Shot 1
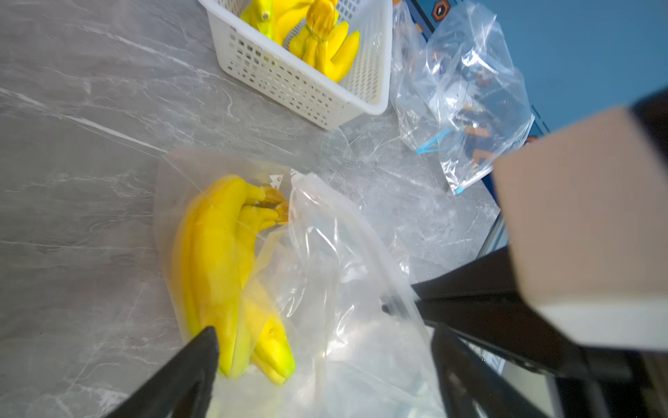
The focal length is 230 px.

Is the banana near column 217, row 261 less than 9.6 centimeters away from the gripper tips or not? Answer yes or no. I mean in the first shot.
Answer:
no
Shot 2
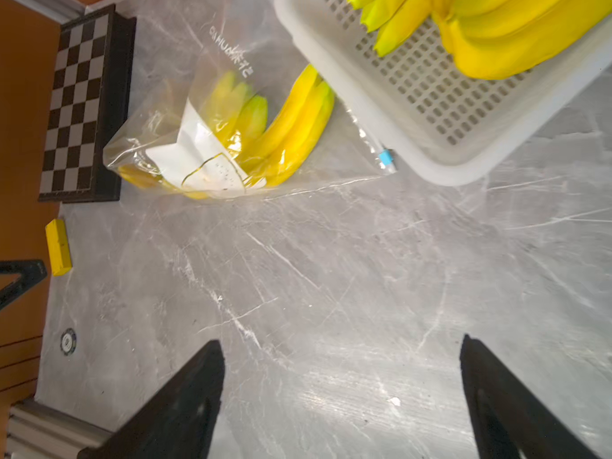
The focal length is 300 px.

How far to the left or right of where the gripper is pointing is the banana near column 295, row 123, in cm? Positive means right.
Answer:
-5.9
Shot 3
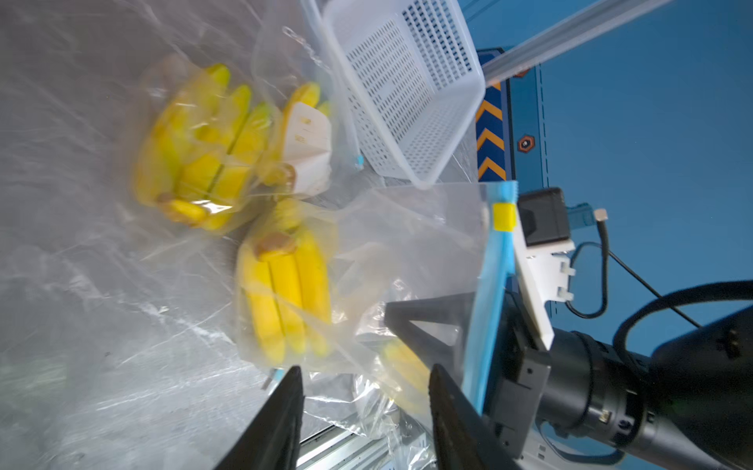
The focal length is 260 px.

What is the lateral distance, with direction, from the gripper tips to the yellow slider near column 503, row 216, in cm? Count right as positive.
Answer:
7.0
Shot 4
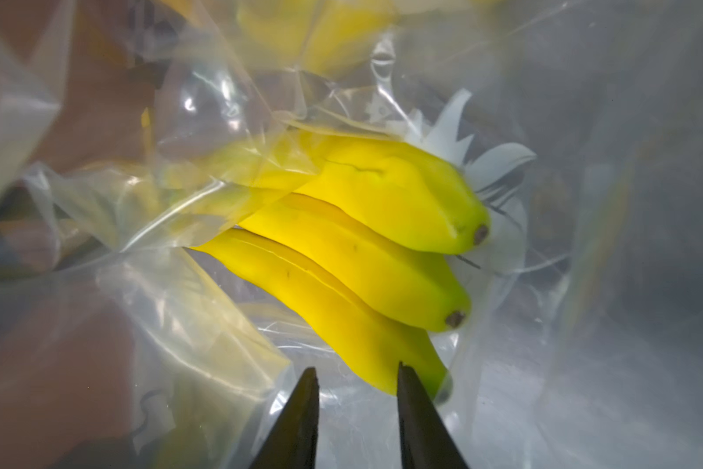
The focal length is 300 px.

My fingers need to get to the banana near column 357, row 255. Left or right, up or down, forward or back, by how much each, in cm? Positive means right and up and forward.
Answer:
(-0.2, 1.8, 4.3)
